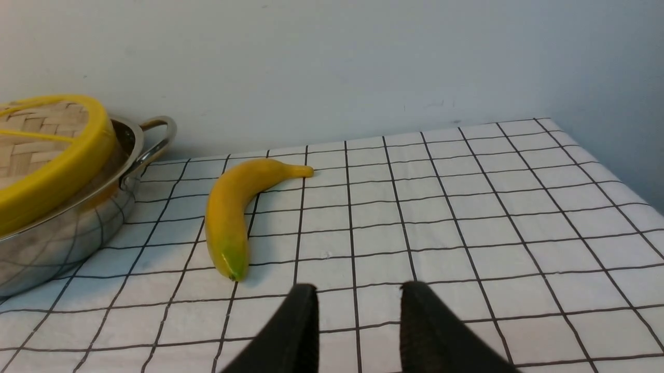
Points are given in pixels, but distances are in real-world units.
| distance between point (x=22, y=245) and point (x=85, y=321) | 8 centimeters |
| point (x=461, y=108) depth from viewpoint | 60 centimeters |
| closer to camera (point (x=584, y=218) vs point (x=85, y=321)) | point (x=85, y=321) |
